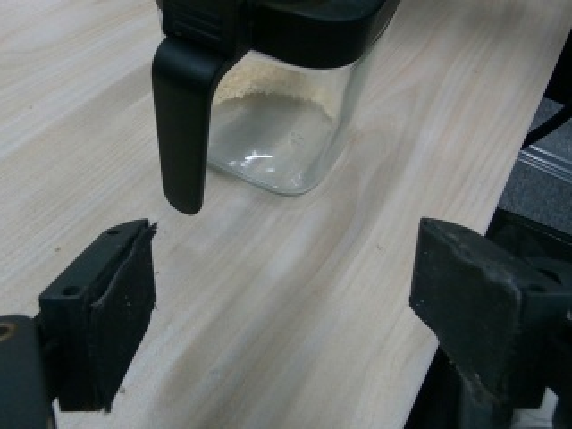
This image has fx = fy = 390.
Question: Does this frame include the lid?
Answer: yes

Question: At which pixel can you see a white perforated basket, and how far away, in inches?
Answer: I can't tell, because I don't see any white perforated basket.

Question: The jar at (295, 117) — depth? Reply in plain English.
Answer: The distance from the camera to the jar at (295, 117) is 7.9 in.

